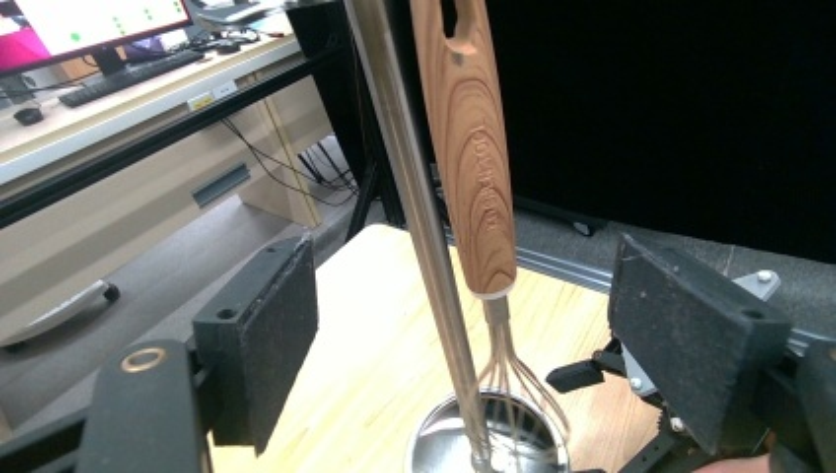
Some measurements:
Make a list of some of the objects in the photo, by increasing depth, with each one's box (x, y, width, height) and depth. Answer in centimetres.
1. black computer mouse: [14, 108, 29, 18], 114.2 cm
2. white office desk: [0, 35, 331, 302], 114.8 cm
3. black keyboard: [59, 51, 146, 57], 134.0 cm
4. black computer mouse: [215, 39, 26, 16], 142.1 cm

